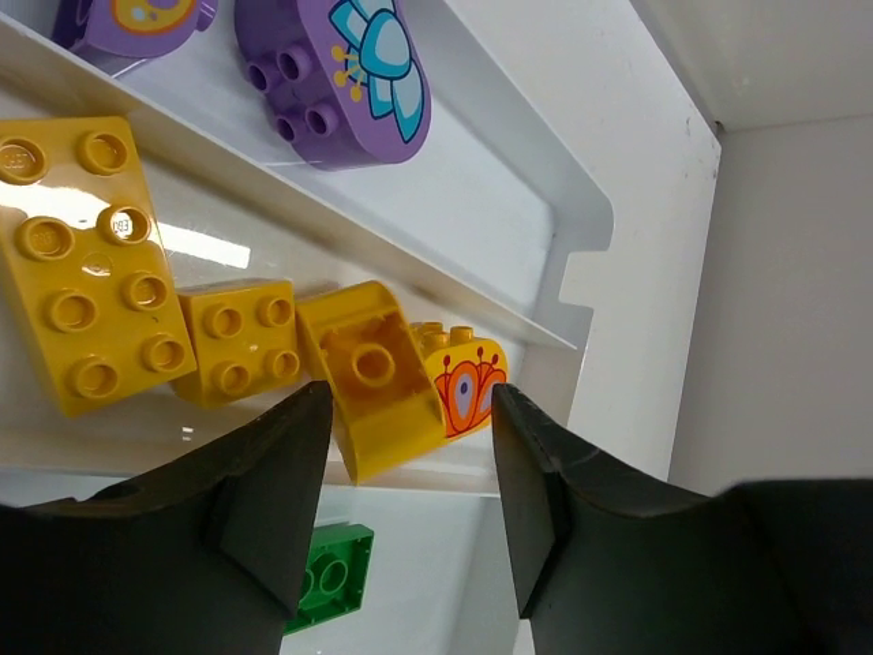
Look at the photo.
### Tell me whether the yellow brick at x=86, y=280 is left or right of the end effector.
It's left for the yellow brick at x=86, y=280.

### Left/right offset of the green brick at x=337, y=560 with respect to the end effector?
Just about 3.2 cm to the left.

